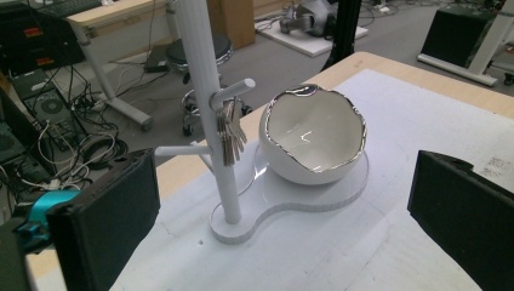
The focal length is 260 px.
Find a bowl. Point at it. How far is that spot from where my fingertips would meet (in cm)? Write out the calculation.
Where the fingertips would meet: pixel (279, 162), depth: about 11.4 cm
Bowl: pixel (313, 124), depth: about 38.7 cm
Ahead = object depth - fingertip depth = 38.7 - 11.4 = 27.3 cm
Right of the fingertips: about 7.3 cm
Down from the fingertips: about -3.9 cm
Distance = sqrt(ahead^2 + right^2 + down^2) = sqrt(27.3^2 + 7.3^2 + (-3.9)^2) = 28.5 cm
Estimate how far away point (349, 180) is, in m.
0.356
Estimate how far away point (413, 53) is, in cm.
199.1
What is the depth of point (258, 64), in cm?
202.6
